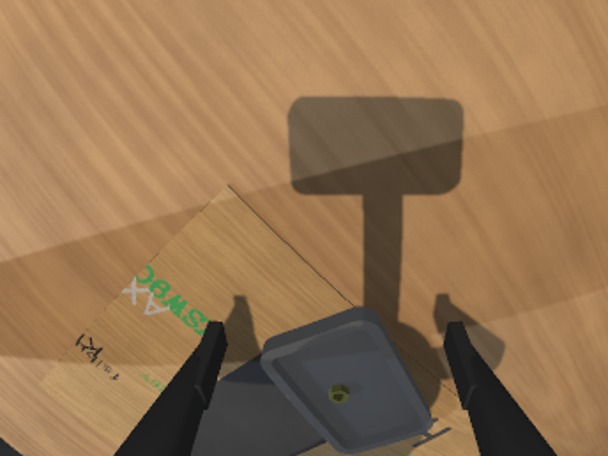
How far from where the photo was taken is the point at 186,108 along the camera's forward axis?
0.473 feet

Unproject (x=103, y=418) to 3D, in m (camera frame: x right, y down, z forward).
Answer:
(-0.147, 0.140, 0.237)

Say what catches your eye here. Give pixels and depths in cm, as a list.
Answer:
- nut (338, 393): 19.1 cm
- tray (357, 372): 19.0 cm

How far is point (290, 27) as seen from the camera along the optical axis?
129 millimetres

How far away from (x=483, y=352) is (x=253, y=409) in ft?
0.438

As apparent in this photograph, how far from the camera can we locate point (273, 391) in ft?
0.673

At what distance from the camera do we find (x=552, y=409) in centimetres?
21.2

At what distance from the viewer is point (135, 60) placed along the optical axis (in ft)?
0.449

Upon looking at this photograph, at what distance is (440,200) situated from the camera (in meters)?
0.153

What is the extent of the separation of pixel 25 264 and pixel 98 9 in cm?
14.5

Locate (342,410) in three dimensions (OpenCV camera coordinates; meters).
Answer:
(0.020, 0.104, 0.205)

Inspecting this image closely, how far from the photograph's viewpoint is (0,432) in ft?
0.957

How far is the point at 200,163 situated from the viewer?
0.153 metres
